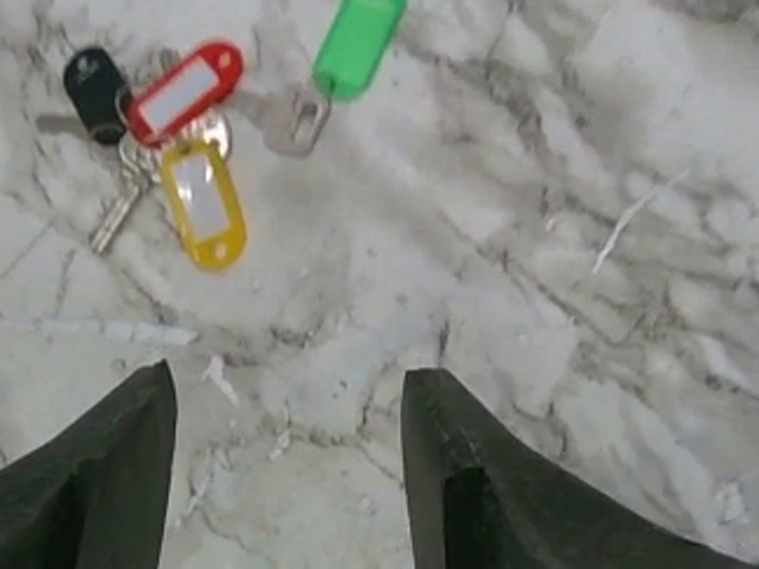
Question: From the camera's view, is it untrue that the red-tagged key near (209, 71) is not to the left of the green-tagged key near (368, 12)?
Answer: yes

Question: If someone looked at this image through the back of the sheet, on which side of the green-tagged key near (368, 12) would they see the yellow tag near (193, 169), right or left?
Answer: right

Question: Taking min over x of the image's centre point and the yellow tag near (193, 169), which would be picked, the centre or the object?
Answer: the object

